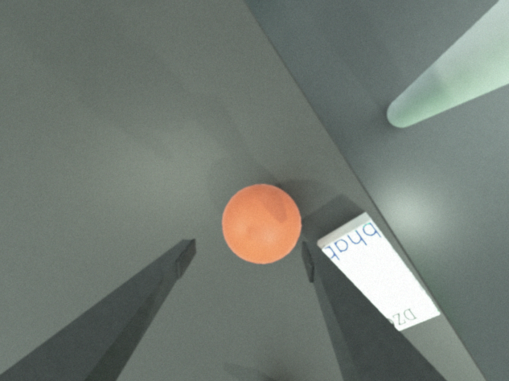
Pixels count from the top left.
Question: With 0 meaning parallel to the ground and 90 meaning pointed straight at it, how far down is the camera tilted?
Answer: 70°

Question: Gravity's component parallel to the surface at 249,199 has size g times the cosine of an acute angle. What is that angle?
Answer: 42°

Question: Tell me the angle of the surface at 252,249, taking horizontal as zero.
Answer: 22°

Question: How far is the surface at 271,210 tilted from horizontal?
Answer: 43°

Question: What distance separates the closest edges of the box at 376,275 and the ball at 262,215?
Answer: 1.8 centimetres

